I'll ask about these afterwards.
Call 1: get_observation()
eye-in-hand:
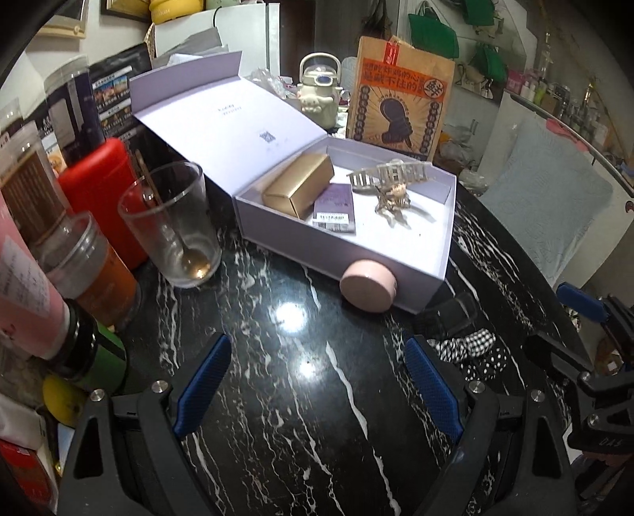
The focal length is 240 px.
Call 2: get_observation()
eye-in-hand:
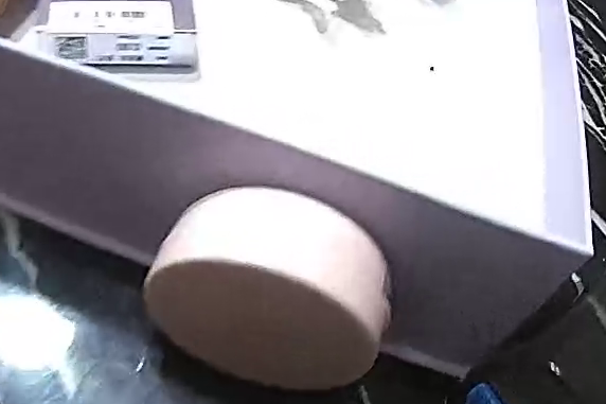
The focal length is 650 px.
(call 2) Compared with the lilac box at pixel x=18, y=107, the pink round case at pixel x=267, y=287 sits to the right in the photo.
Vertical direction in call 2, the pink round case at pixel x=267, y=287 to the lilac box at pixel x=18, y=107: up.
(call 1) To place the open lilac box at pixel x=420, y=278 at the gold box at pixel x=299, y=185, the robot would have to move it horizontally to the left in the image.
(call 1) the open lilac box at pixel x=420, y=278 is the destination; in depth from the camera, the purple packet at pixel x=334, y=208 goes closer
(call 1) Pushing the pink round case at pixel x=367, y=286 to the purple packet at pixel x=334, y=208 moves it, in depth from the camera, farther
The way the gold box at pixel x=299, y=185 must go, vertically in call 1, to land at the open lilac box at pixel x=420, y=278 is down.
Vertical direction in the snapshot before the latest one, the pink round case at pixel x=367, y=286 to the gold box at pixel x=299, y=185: up.
